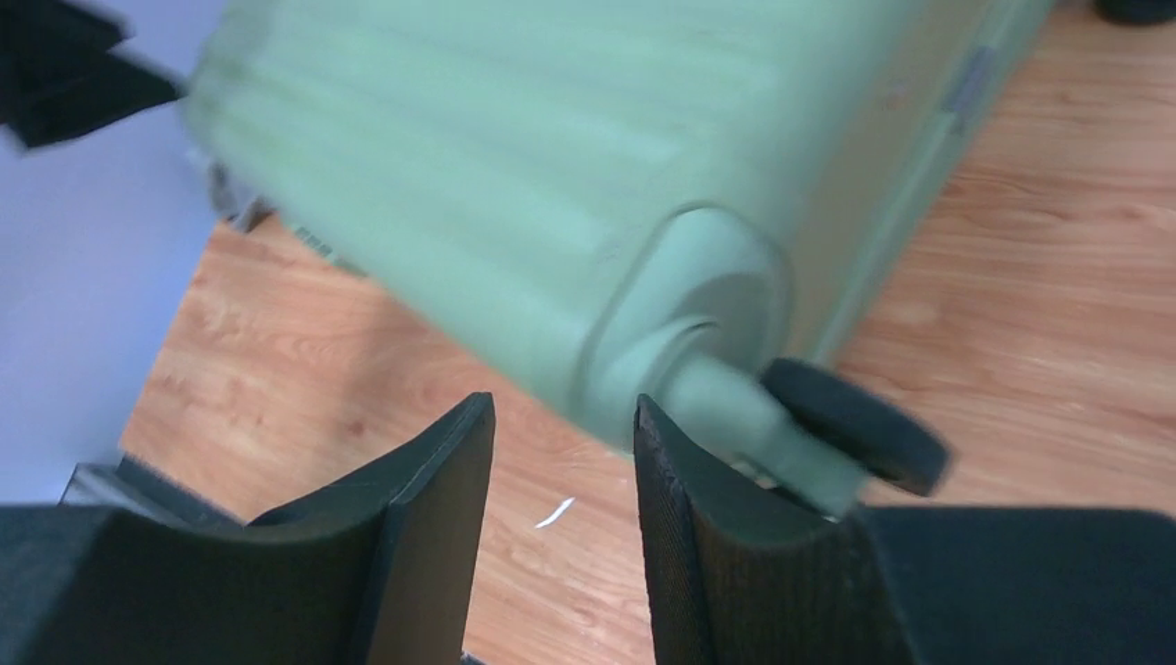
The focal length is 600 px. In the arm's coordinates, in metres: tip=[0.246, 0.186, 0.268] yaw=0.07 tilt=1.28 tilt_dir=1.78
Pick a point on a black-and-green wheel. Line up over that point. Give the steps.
Black-and-green wheel: pixel (852, 423)
Where the gripper would land: (598, 427)
Offset right in the picture: about 0.066 m
Offset up in the picture: about -0.005 m
Picture right, in the arm's axes = (cos(yaw), sin(yaw)) = (cos(0.07), sin(0.07)) = (0.998, 0.070)
Picture up, in the arm's axes = (-sin(yaw), cos(yaw)) = (-0.070, 0.998)
Move = offset right * picture right + offset up * picture up = 0.066 * (0.998, 0.070) + (-0.005) * (-0.070, 0.998) = (0.066, 0.000) m
New position = tip + move = (0.246, 0.186) + (0.066, 0.000) = (0.312, 0.186) m
Length of the move = sqrt(0.066^2 + 0.000^2) = 0.066 m
Lined up already (within 0.02 m)? 0.066 >= 0.02, so no
